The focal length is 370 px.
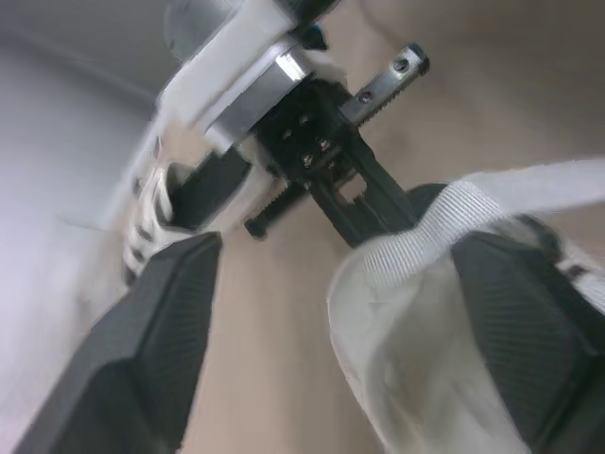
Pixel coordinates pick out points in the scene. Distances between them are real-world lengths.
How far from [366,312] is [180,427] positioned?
2.43 inches

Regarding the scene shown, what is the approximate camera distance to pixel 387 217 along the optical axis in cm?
14.7

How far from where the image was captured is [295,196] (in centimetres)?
19.9

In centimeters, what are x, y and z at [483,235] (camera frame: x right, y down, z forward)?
(4.3, 0.3, 9.1)

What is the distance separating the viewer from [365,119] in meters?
0.15

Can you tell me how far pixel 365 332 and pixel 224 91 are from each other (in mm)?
84

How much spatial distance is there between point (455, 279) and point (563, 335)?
0.04 m

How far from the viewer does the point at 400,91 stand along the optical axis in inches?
6.18

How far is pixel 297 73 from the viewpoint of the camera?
0.362ft

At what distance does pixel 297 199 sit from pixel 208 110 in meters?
0.09

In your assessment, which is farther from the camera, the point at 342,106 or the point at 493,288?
the point at 342,106

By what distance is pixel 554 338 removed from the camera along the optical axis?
0.210 feet

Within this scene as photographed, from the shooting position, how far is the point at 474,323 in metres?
0.09

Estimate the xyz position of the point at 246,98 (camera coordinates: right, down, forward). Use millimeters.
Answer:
(-18, -38, 112)

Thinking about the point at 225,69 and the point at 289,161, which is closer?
the point at 225,69

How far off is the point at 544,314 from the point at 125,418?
0.07 metres

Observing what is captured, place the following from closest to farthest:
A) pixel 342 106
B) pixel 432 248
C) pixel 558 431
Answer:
pixel 558 431, pixel 432 248, pixel 342 106

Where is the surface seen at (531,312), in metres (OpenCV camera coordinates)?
(0.042, 0.016, 0.069)

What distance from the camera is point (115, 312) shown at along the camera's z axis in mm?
64

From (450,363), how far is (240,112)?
9.4 cm

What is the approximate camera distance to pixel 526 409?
0.07 m

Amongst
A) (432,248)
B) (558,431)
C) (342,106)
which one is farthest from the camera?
(342,106)

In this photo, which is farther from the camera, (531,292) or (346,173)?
(346,173)
